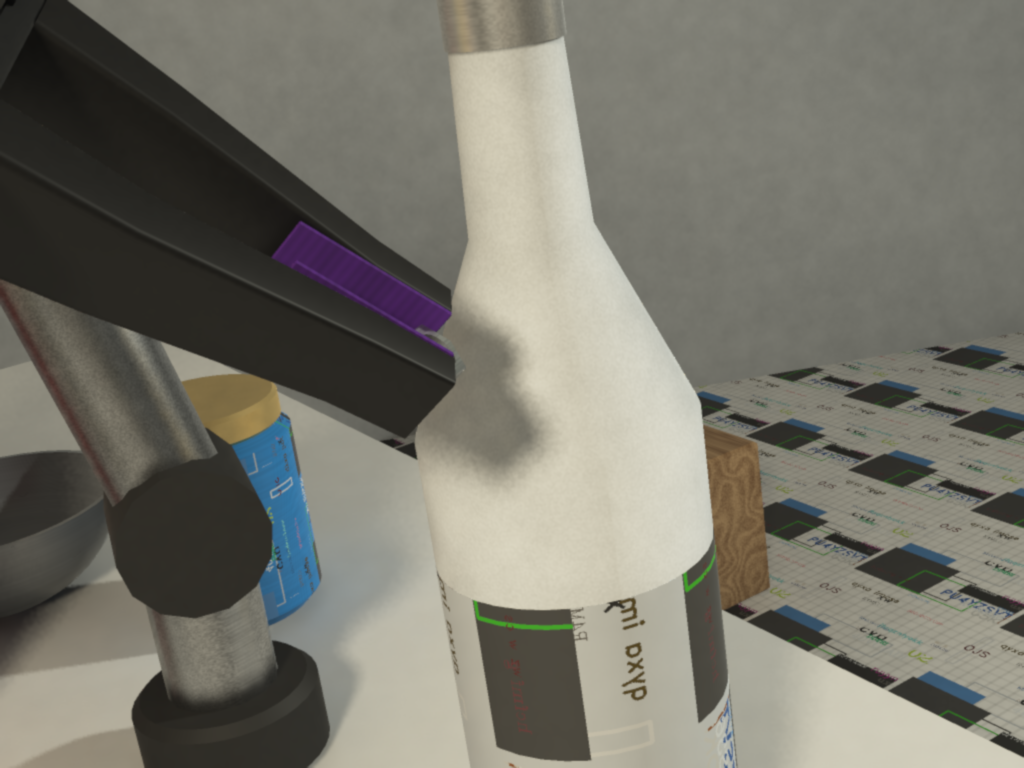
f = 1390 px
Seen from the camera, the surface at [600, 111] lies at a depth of 307.8 cm.
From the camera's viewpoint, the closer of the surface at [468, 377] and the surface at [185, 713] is the surface at [468, 377].
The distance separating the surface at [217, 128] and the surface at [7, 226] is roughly 5.8 cm.
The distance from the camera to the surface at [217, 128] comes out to 26.8 cm.
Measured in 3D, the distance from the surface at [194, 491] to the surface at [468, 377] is 20.2 cm.
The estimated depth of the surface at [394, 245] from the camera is 311.8 cm.
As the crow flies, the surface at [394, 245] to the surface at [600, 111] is 54.8 cm.
